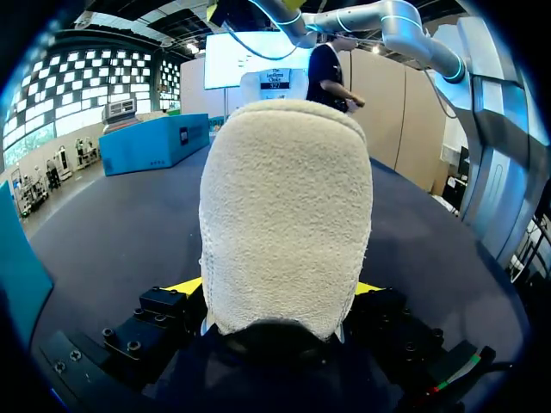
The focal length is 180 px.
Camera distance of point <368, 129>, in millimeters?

1919mm.

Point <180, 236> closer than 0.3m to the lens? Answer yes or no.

Yes.

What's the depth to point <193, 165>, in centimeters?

43.4cm.

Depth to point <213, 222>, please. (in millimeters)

60mm.

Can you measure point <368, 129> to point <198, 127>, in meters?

2.114m.

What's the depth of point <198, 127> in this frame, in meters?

0.580m.

